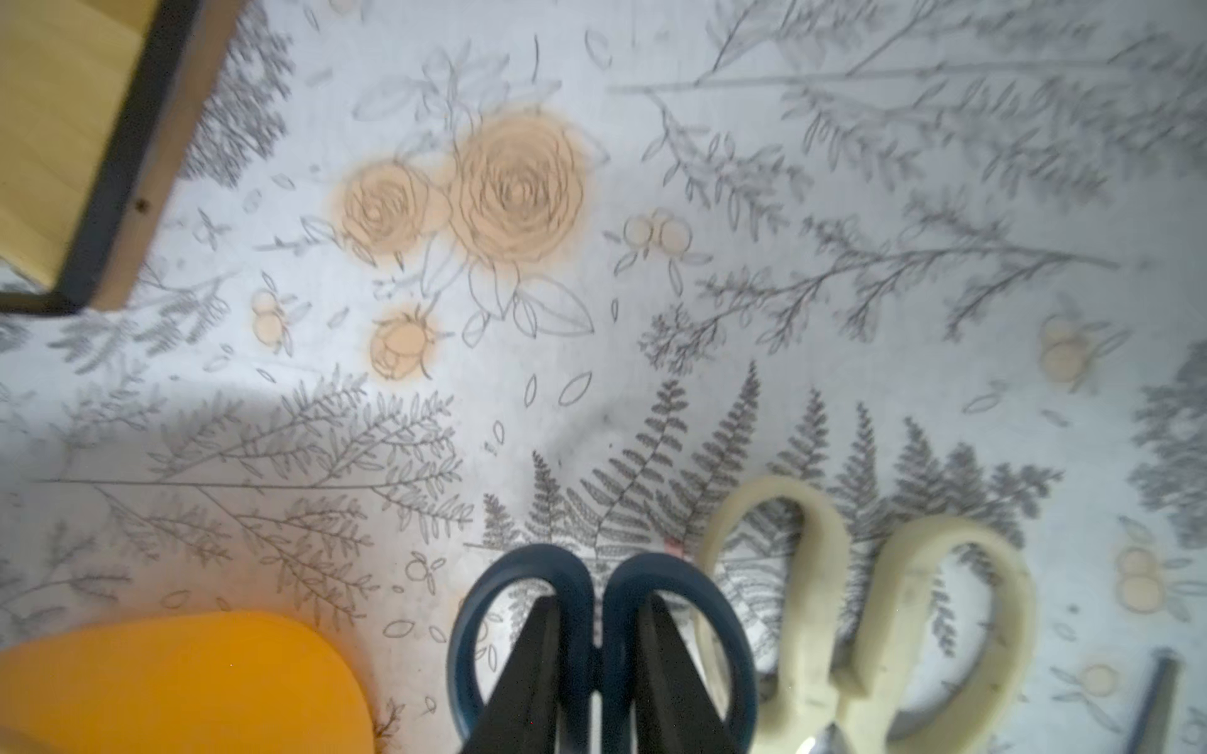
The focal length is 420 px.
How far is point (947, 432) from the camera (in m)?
0.113
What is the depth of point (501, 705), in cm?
6.3
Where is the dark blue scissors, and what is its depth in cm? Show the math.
Location: (576, 668)
Opposite edges: (449, 649), (749, 649)
Size in pixels = 749 - 449 = 300 px
Real size ≈ 6.5 cm
Depth = focal length × real size / size in pixels = 420 × 6.5 / 300 = 9.1 cm
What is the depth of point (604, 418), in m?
0.123
